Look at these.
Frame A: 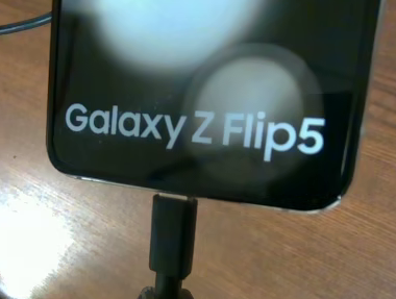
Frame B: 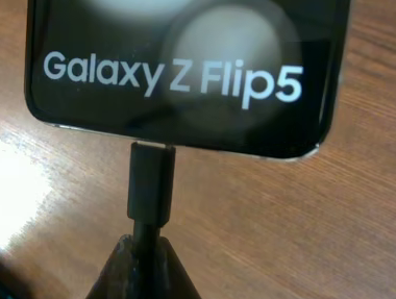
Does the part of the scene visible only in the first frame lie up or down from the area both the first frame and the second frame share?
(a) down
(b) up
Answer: (b)
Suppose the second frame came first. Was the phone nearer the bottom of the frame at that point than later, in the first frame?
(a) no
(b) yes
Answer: (a)
